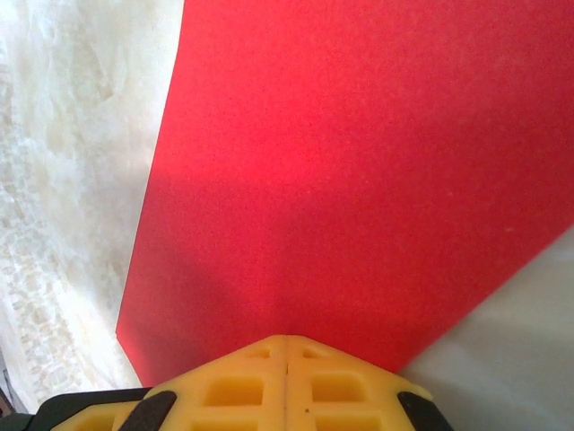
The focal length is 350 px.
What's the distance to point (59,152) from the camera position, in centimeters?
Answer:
Looks like 17.3 centimeters.
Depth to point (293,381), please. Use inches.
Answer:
Around 2.6 inches.
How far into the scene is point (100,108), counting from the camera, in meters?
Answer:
It's 0.134 meters away.
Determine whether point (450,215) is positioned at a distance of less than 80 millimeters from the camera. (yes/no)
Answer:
Yes
